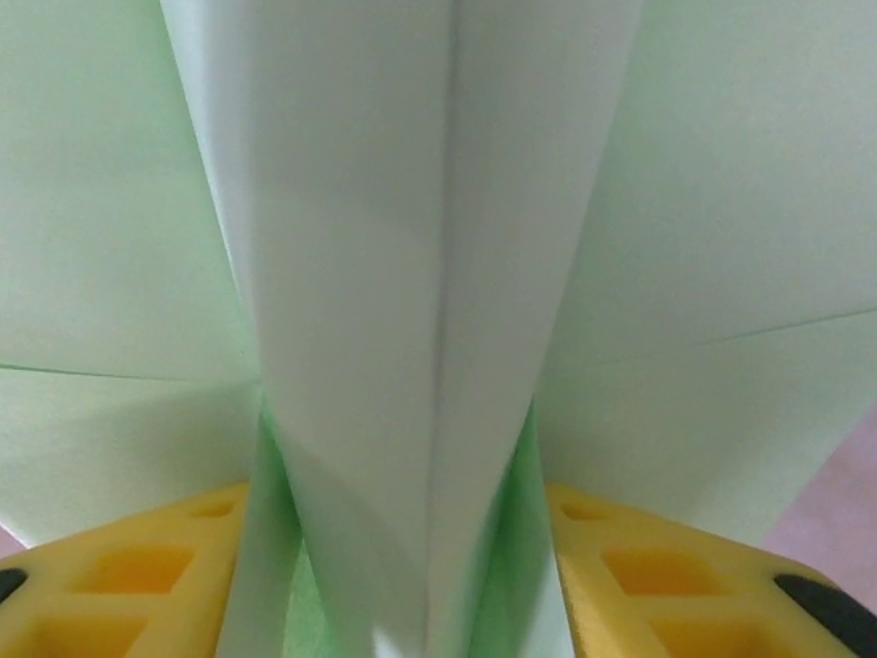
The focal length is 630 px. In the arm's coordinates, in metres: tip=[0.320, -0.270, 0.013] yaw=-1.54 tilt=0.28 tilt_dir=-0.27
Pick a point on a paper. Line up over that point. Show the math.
Paper: pixel (56, 234)
Spot straight below the gripper: (398, 509)
Gap right in the image ≈ -0.047 m
Gap up in the image ≈ 0.040 m
Image right, in the arm's axes = (cos(yaw), sin(yaw)) = (cos(-1.54), sin(-1.54)) = (0.031, -1.000)
Image up, in the arm's axes = (-sin(yaw), cos(yaw)) = (1.000, 0.031)
Move = gap right · image right + gap up · image up = -0.047 · (0.031, -1.000) + 0.040 · (1.000, 0.031) = (0.039, 0.048) m
New position = tip + move = (0.320, -0.270) + (0.039, 0.048) = (0.359, -0.222) m
Distance to move = √(0.039² + 0.048²) = 0.062 m
Lined up before the move (within 0.02 m)? 0.062 ≥ 0.02, so no
